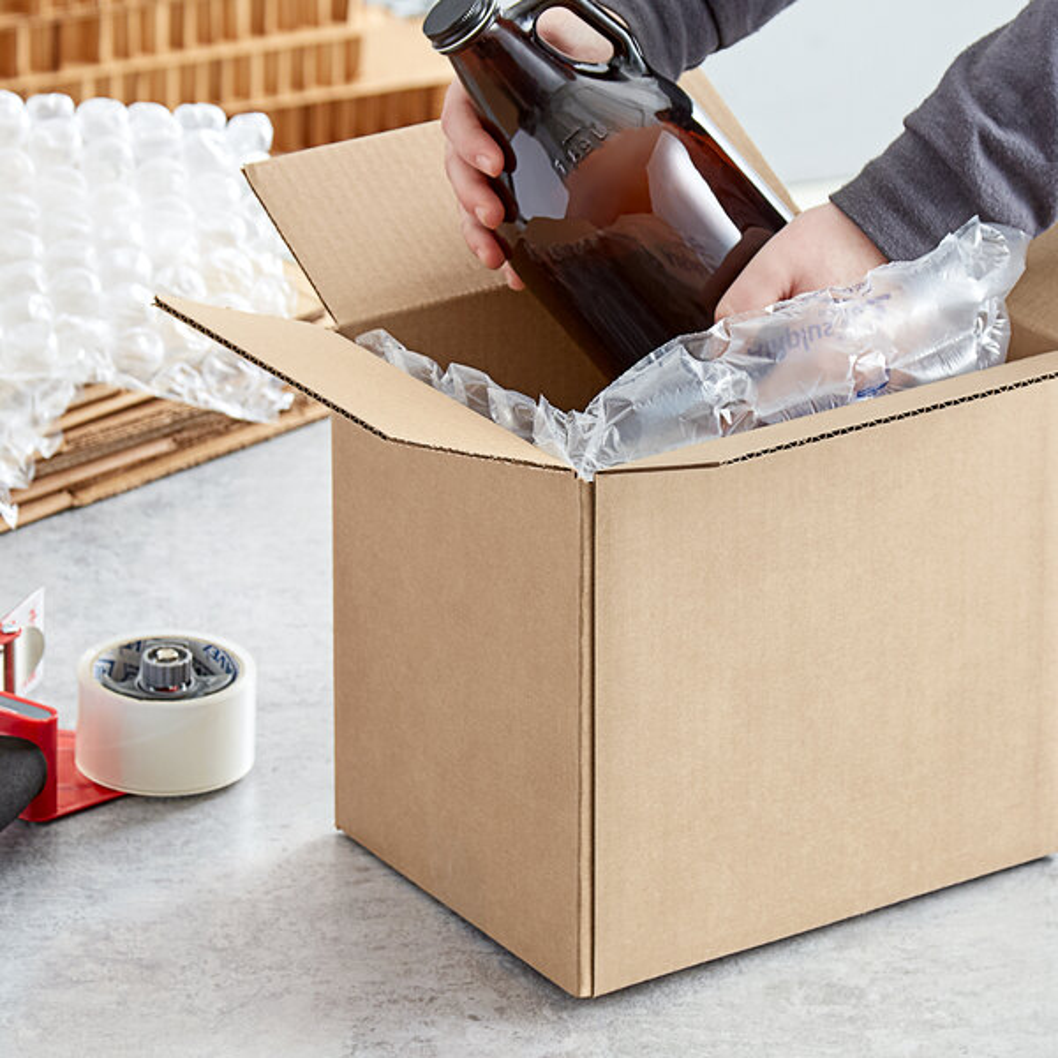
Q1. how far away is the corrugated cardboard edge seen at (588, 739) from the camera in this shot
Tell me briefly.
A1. Looks like 1.41 metres.

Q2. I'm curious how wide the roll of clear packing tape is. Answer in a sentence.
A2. It's about 0.10 metres across.

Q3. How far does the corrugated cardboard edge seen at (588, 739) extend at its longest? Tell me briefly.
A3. About 0.25 metres, I think.

